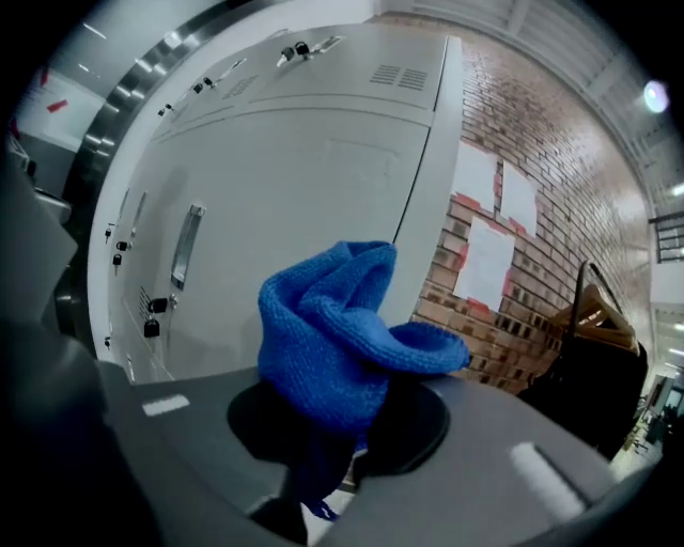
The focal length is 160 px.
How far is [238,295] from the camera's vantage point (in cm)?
13.4

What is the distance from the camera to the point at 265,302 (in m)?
0.07

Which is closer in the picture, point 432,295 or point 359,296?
point 359,296

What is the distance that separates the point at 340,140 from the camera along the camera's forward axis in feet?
0.41

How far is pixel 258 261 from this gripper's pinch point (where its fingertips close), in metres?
0.10

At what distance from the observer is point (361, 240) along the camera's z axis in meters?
0.12

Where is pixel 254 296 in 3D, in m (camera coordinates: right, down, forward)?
(-0.078, 0.021, 0.131)

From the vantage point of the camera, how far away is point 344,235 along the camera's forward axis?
0.395 feet

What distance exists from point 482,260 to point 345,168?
1.988ft

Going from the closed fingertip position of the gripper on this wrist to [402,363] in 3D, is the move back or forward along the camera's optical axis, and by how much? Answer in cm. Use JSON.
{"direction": "back", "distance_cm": 4.9}

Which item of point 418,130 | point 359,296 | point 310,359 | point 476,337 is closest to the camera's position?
point 310,359

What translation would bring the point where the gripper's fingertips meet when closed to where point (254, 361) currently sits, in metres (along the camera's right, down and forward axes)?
(-0.076, 0.031, 0.023)

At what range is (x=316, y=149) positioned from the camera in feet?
0.42

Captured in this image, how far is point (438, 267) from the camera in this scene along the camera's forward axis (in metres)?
0.50

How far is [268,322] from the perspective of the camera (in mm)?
66

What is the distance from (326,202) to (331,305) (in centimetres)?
8.8

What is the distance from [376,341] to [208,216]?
207 millimetres

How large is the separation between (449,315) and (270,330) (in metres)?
0.59

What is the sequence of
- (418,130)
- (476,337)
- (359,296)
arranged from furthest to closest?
(476,337)
(418,130)
(359,296)

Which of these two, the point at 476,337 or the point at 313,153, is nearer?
the point at 313,153

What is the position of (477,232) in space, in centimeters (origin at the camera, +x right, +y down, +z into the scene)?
(48.4, -14.6, 47.7)

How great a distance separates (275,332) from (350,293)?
41 millimetres

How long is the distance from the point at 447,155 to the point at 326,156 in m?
0.11

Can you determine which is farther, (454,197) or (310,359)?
(454,197)

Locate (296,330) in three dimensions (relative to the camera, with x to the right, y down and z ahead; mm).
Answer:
(-19, 24, 64)

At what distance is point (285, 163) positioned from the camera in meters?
0.13

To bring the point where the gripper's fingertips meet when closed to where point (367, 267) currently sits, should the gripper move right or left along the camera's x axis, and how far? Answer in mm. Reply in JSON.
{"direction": "right", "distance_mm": 20}
